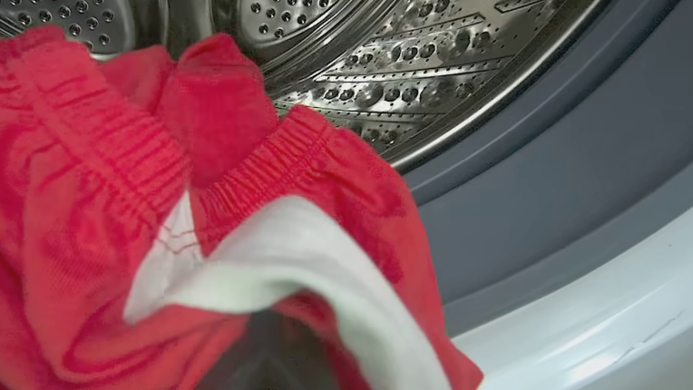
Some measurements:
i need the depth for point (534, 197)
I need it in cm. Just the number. 17.0
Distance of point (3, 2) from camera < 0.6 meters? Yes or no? yes
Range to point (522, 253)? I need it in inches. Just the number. 6.1
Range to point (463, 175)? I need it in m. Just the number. 0.202
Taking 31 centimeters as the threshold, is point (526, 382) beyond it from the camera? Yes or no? no
